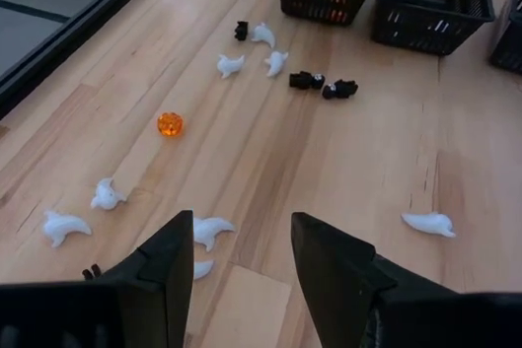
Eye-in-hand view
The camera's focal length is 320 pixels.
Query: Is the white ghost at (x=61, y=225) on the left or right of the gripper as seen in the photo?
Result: Left.
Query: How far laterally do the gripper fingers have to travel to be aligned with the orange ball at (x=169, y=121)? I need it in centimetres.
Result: Left by 6.2 cm.
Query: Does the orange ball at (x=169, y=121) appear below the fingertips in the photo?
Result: No.
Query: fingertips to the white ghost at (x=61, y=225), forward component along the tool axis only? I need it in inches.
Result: 4.2 in.
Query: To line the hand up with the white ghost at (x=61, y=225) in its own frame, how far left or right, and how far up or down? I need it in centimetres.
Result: Left by 13.0 cm / down by 5.8 cm.
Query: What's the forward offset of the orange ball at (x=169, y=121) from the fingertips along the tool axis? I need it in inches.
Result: 7.4 in.
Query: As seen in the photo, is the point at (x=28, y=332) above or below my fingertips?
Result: Below.
